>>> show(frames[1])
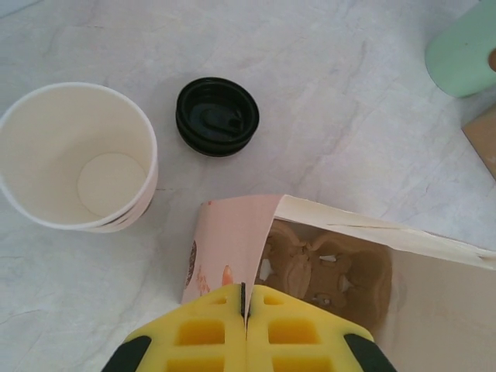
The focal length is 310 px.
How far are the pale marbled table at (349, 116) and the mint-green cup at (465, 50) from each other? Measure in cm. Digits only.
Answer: 16.9
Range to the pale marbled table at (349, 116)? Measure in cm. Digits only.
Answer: 40.2
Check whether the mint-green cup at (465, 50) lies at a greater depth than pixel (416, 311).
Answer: Yes.
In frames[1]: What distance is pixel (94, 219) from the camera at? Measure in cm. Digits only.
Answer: 26.3
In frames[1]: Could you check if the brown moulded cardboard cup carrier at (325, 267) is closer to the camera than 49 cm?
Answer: Yes.
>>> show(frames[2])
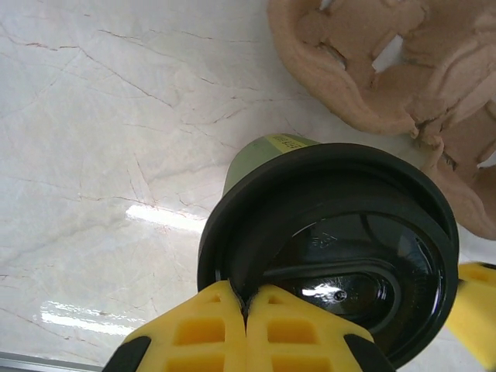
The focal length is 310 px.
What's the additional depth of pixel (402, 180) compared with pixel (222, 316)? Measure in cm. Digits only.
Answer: 2.2
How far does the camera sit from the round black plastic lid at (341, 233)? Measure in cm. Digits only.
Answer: 8.8
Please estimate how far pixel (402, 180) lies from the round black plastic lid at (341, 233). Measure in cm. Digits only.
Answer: 2.6
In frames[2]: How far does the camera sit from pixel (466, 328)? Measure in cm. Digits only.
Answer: 16.3
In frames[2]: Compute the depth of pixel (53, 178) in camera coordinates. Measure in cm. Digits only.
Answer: 19.2
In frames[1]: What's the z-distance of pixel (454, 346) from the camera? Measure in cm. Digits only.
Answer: 21.3
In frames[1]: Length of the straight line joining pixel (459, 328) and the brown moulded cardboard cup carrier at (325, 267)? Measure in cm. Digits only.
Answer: 12.6
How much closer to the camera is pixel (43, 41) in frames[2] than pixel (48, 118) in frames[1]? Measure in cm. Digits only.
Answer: 2.7
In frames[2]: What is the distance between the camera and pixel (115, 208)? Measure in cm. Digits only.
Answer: 20.2
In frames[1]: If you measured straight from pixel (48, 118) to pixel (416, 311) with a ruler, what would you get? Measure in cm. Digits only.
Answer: 30.6
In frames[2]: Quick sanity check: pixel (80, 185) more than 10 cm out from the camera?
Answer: Yes.
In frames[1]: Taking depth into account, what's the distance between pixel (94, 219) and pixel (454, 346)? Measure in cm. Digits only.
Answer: 29.5
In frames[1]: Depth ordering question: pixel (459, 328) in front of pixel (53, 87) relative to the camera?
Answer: No.
